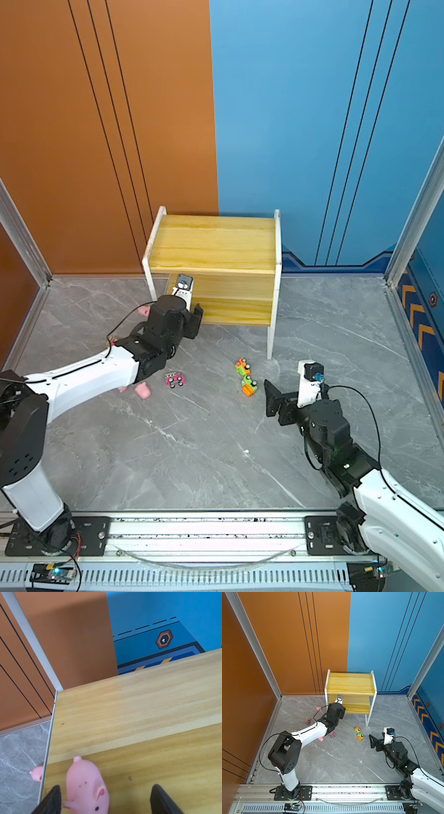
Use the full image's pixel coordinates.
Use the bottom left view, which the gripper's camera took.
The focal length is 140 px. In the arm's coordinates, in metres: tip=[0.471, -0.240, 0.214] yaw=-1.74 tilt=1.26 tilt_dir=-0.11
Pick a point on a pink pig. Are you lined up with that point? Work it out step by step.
Pink pig: at (87, 796)
Spot straight below the gripper: (109, 800)
Gap right in the picture ≈ -0.013 m
Gap up in the picture ≈ 0.002 m
Picture right, in the arm's axes = (cos(yaw), sin(yaw)) = (cos(-1.74), sin(-1.74)) = (-0.168, -0.986)
Picture up, in the arm's axes = (-sin(yaw), cos(yaw)) = (0.986, -0.168)
Move = gap right × picture right + gap up × picture up = -0.013 × (-0.168, -0.986) + 0.002 × (0.986, -0.168) = (0.004, 0.012) m
Goal = tip + move = (0.471, -0.240) + (0.004, 0.012) = (0.475, -0.228) m
Distance to move = √(0.004² + 0.012²) = 0.013 m
Lined up (within 0.02 m)? 0.013 < 0.02, so yes
